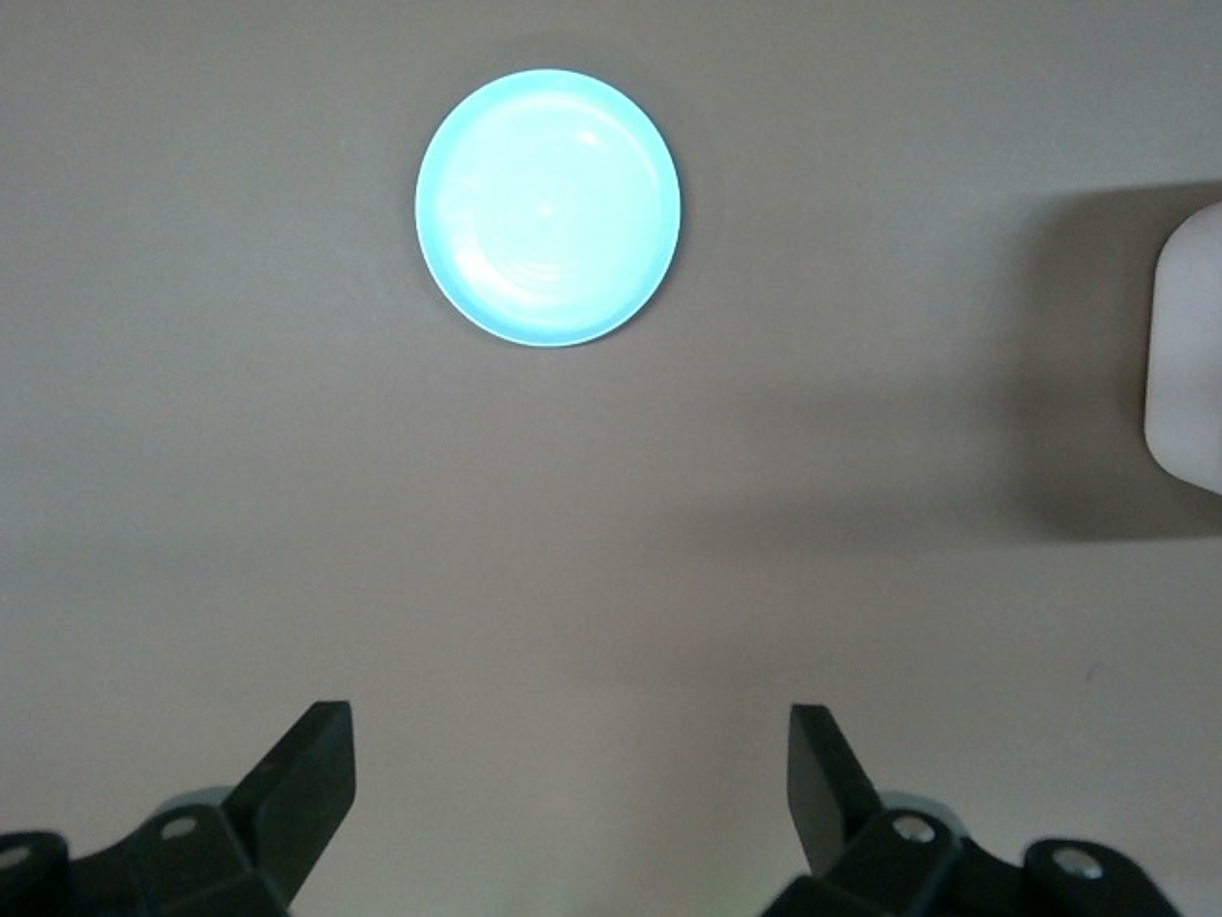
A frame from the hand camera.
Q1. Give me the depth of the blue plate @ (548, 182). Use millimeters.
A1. 527 millimeters

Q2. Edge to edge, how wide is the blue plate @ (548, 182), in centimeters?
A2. 18.7 centimeters

